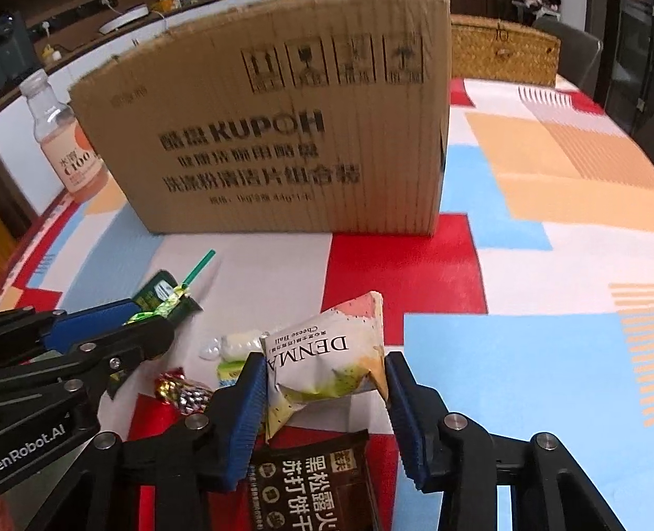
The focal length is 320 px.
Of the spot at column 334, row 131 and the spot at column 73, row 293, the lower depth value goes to the spot at column 334, row 131.
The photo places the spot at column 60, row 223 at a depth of 32.1 centimetres.
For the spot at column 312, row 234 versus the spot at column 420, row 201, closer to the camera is the spot at column 420, row 201.
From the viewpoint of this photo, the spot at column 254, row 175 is 18.7 centimetres away.
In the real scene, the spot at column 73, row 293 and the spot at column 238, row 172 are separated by 20.2 centimetres, point to point.
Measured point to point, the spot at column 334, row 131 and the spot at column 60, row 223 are 39.7 centimetres apart.
